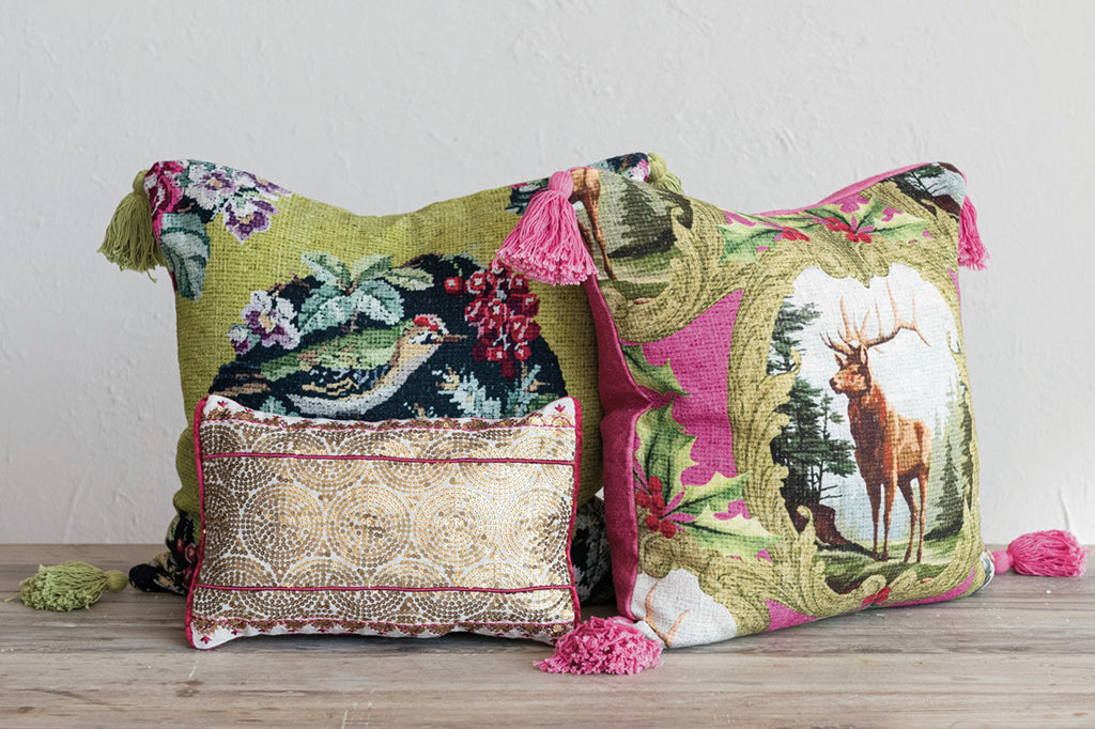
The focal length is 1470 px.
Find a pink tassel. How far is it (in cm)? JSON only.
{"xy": [602, 649], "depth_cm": 138.7}
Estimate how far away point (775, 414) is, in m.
1.435
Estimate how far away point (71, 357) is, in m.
2.027
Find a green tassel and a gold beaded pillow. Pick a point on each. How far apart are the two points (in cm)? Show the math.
Green tassel: pixel (70, 586), depth: about 155.6 cm
Gold beaded pillow: pixel (383, 523), depth: about 141.0 cm
Difference in the image plane: about 35.8 cm
Depth difference = 155.6 - 141.0 = 14.6 cm
Total distance = sqrt(difference in the image plane^2 + depth difference^2) = sqrt(35.8^2 + 14.6^2) = 38.7 cm
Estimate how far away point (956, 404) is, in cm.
149.3
